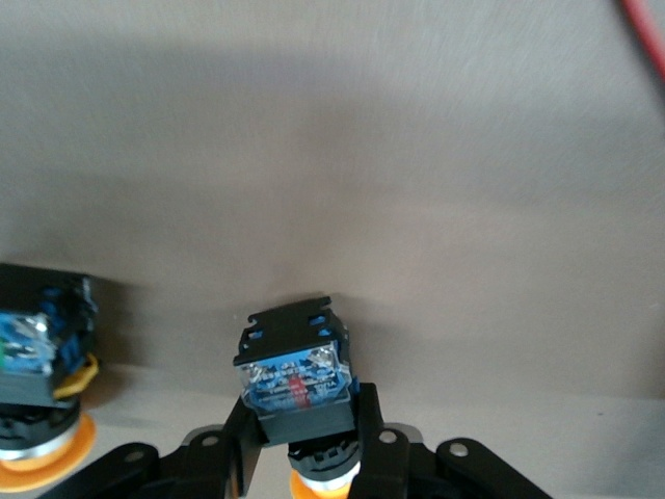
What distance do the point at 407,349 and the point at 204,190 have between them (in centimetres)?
10.2

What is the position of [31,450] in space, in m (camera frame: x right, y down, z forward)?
(-0.113, 0.073, 0.149)

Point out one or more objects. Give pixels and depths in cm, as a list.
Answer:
- yellow-capped button (296, 379): 13.6 cm

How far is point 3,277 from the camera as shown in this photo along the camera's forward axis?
0.138 metres

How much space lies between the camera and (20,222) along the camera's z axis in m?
0.139

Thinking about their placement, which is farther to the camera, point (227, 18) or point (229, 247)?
point (229, 247)

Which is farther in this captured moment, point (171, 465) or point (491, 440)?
point (491, 440)

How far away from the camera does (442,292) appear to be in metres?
0.155

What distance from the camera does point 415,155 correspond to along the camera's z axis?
0.431 ft

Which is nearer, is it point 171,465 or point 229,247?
point 171,465

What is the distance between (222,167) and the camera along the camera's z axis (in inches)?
5.20

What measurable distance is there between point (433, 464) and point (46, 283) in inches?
5.50

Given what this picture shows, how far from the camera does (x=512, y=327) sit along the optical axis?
164 millimetres

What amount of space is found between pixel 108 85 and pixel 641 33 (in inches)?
6.20

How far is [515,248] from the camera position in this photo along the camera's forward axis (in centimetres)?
14.7

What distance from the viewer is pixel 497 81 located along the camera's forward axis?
12.2cm

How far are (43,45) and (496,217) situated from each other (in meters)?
0.151

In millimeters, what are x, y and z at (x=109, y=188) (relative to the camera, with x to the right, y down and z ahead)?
(-76, -22, 134)
